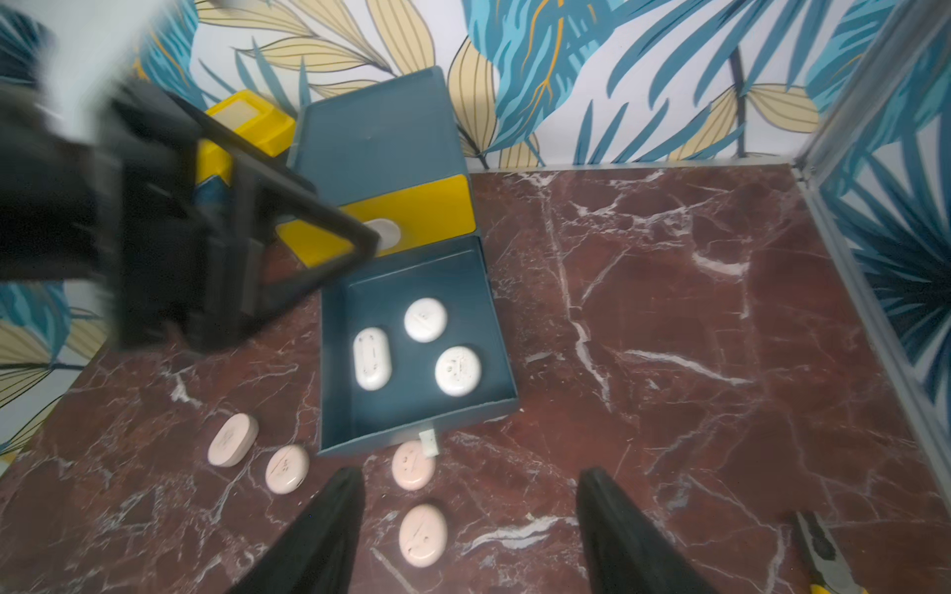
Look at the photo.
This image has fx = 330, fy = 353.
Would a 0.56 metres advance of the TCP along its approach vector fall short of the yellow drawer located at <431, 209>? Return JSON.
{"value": false}
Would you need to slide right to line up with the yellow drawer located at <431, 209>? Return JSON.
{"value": false}
